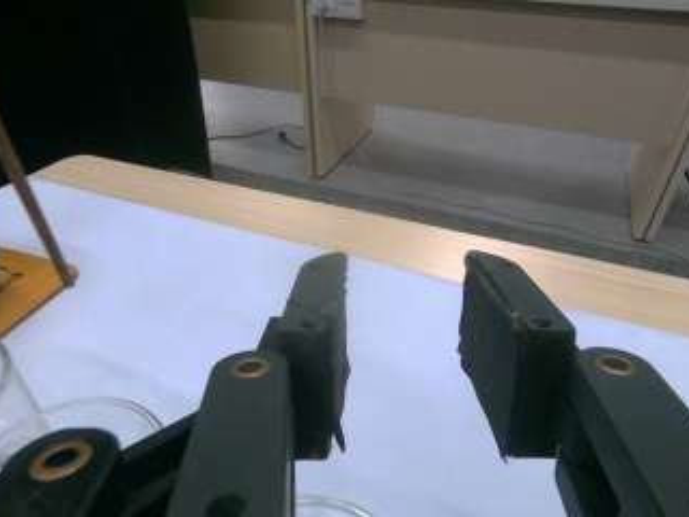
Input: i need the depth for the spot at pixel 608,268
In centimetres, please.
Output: 39.5 centimetres
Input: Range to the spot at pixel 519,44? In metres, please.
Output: 1.334 metres
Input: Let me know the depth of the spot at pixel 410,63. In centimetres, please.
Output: 149.7 centimetres
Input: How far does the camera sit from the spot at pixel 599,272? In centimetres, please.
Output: 39.0 centimetres
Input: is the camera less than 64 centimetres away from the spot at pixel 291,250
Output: yes
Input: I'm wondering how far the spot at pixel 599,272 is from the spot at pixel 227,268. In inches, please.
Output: 12.2 inches
